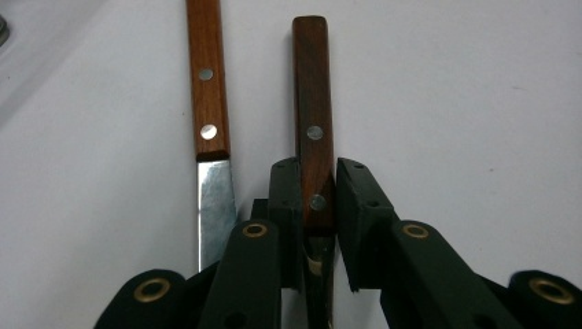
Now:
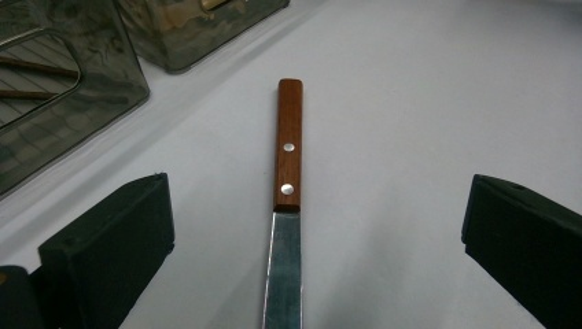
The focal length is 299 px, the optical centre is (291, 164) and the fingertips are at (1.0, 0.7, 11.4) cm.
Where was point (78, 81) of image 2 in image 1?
out of view
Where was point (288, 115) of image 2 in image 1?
[201, 30]
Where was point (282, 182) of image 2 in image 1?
[202, 124]
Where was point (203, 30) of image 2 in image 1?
out of view
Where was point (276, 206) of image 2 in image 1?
[198, 155]
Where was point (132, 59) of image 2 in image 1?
out of view
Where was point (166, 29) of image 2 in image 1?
out of view
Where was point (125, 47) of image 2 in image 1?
out of view
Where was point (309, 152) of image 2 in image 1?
[236, 76]
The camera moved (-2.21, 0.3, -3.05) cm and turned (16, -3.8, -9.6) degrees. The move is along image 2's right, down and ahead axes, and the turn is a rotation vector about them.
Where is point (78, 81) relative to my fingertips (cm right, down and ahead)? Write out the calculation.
Same point in image 1: out of view, so can't triangulate
Depth: about 15.2 cm
Right of the camera = (x - centre x) * depth / focal length = (78 - 291) * 15.2 / 299 = -10.8 cm
Down from the camera = (y - centre y) * depth / focal length = (81 - 164) * 15.2 / 299 = -4.2 cm
Offset = (right, down, depth) - fingertips = (-10.8, -4.2, 15.2) - (1.0, 0.7, 11.4) = (-11.8, -4.9, 3.8) cm
If I closed now, would that point be between the fingertips? no
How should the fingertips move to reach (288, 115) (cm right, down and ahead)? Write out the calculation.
Same point in image 1: (201, 30)
Lens distortion: small
With the camera's turn undone = (201, 30) rotated by (-16, 3.8, 9.6) degrees = (243, 112)
Parallax in x = 243 - 288 = -45 px
Pixels from centre = 243 - 291 = -48 px
Depth = (focal length * move right - pixels from centre * move ahead) / parallax = (299 * (-2.21) - (-48) * (-3.05)) / (-45) = (-660.79 - 146.4) / (-45) = -807.19 / (-45) = 17.9 cm
Right of the camera = (x - centre x) * depth / focal length = (288 - 291) * 17.9 / 299 = -0.2 cm
Down from the camera = (y - centre y) * depth / focal length = (115 - 164) * 17.9 / 299 = -2.9 cm
Offset = (right, down, depth) - fingertips = (-0.2, -2.9, 17.9) - (1.0, 0.7, 11.4) = (-1.2, -3.6, 6.5) cm
If I closed now, would that point be between the fingertips? no
